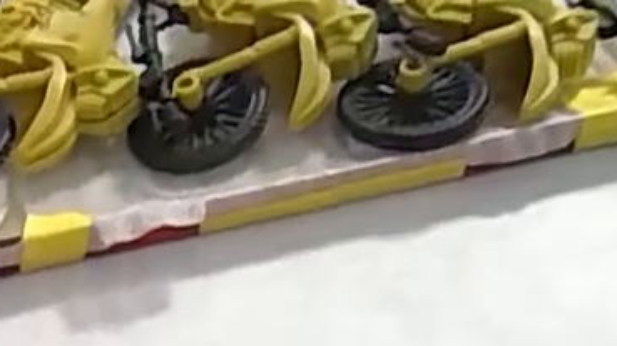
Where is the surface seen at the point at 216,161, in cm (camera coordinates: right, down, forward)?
(-2.3, -0.3, 26.9)

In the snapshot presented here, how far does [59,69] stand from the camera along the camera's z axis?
263 mm

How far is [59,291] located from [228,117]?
0.06 metres

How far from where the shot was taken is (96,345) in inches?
9.54

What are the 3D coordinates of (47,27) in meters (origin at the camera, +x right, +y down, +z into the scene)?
(-0.071, -0.040, 0.284)

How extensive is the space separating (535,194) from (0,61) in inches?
5.66

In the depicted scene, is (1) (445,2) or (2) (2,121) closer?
(2) (2,121)

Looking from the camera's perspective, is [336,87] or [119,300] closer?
[119,300]

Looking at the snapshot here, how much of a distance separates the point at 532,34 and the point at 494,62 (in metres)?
0.01

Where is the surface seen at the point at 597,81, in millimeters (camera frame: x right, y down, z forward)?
(76, -24, 292)

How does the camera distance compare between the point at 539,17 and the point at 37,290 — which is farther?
the point at 539,17

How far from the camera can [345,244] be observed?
0.862 feet

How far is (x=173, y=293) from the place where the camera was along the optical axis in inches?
9.90

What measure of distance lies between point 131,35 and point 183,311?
0.09 m

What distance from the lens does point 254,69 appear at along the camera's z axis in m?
0.28

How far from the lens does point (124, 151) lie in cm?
27.3

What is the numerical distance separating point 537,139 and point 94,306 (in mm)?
116

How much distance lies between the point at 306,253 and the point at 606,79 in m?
0.10

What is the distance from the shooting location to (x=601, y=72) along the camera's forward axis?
29.6 cm

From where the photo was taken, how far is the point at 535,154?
27.4 centimetres

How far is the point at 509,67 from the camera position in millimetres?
286
